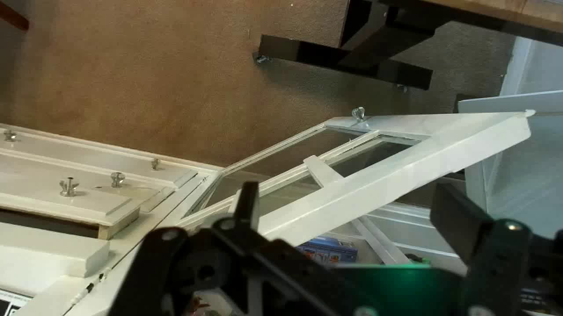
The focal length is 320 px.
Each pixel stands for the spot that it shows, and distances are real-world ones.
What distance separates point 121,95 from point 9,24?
0.45 m

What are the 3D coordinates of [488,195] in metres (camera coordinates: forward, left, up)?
(1.192, -0.758, -0.131)

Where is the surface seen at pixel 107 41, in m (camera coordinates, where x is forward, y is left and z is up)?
(1.169, 0.638, 0.430)

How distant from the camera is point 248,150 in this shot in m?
1.24

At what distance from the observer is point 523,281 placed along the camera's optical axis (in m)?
0.08

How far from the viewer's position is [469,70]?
48.46 inches

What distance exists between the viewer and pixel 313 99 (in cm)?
122.2

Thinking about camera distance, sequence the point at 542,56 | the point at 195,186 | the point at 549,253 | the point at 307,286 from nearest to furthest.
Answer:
the point at 307,286, the point at 549,253, the point at 195,186, the point at 542,56

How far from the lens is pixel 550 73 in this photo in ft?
3.57

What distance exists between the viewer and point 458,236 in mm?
135

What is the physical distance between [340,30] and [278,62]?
26.0 cm

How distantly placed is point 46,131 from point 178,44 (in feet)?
1.93

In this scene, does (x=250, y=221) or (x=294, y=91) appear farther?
(x=294, y=91)

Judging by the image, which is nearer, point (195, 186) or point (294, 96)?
point (195, 186)

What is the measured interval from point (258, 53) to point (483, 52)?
84.8 centimetres

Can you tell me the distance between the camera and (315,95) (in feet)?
4.00

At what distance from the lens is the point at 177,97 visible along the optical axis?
1202 millimetres
